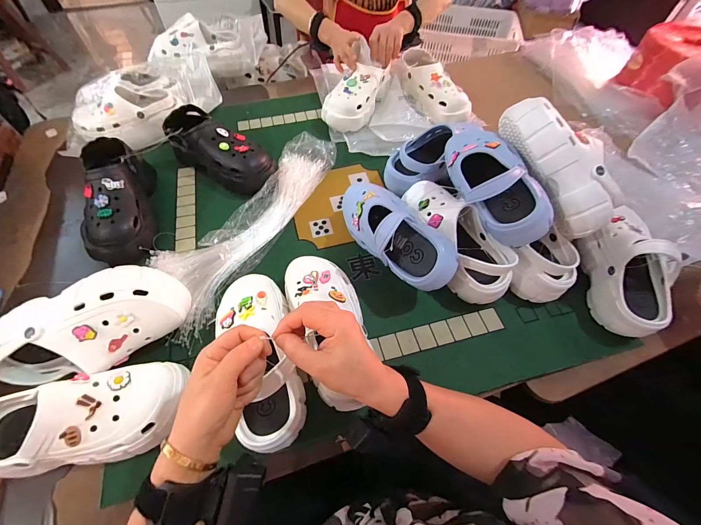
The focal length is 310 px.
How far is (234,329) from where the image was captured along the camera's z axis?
305 millimetres

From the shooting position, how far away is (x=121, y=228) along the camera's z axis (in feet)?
1.821

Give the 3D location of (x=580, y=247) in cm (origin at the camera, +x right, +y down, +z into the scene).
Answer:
(44.6, -2.9, 59.3)

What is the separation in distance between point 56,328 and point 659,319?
888mm

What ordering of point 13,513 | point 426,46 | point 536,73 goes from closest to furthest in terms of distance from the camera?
1. point 13,513
2. point 536,73
3. point 426,46

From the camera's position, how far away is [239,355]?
0.920 feet

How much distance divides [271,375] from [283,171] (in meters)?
0.464

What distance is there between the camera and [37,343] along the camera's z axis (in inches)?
16.07

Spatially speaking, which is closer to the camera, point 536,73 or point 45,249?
point 45,249

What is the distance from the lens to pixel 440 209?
1.771 ft

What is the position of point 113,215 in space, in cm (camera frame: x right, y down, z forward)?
(-42.8, -8.5, 55.2)

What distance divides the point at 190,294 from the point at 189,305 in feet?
0.086

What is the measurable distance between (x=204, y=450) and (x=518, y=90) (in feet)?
4.284

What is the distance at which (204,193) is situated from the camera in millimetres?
680

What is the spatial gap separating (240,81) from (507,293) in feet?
3.303

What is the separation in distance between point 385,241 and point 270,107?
2.166 ft

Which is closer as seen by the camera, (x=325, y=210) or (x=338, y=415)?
(x=338, y=415)

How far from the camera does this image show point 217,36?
0.889 metres

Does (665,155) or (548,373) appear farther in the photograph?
(665,155)

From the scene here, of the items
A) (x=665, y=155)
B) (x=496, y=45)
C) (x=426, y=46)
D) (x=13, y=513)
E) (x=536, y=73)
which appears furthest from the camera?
(x=426, y=46)

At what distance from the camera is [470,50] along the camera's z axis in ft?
5.737

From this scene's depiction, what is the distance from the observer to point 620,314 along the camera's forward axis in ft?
1.641

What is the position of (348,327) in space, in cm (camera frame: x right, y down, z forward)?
(-0.2, 6.4, 30.2)
